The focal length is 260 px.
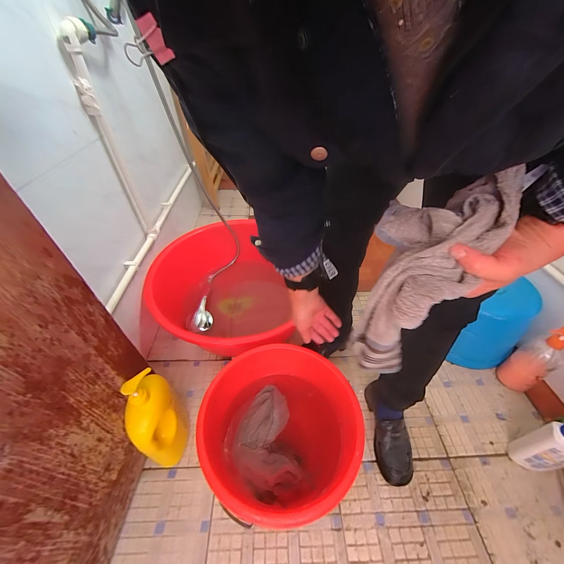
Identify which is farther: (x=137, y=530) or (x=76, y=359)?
(x=137, y=530)

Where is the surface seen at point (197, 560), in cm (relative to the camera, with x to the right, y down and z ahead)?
(-17.5, 57.7, 53.7)

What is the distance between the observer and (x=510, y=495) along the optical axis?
0.60 m

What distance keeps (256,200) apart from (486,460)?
834 mm

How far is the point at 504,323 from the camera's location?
2.266 feet

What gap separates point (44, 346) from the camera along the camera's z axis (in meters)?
0.39

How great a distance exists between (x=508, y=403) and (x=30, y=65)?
1.43 metres

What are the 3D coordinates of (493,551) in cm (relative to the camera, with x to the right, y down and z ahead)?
(44.5, 56.5, 54.5)

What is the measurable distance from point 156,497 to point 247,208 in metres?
1.35

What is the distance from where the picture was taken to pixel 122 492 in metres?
0.56

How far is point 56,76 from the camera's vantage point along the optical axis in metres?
0.59

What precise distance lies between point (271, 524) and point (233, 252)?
93.6 cm

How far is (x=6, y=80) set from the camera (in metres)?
0.47

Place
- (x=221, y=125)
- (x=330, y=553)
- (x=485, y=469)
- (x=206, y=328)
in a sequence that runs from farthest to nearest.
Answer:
(x=206, y=328) > (x=485, y=469) > (x=330, y=553) > (x=221, y=125)

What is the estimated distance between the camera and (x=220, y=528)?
1.874 ft

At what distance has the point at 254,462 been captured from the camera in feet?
1.73

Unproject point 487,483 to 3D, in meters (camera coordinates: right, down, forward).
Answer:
(0.492, 0.483, 0.623)

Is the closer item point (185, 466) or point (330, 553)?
point (330, 553)

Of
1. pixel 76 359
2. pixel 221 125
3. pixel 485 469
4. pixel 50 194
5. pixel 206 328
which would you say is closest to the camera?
pixel 221 125

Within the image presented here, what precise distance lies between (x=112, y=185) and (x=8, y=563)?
75.8 cm

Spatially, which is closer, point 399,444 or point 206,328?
point 399,444

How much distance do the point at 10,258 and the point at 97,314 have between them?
0.551 feet

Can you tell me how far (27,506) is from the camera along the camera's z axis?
0.36 metres
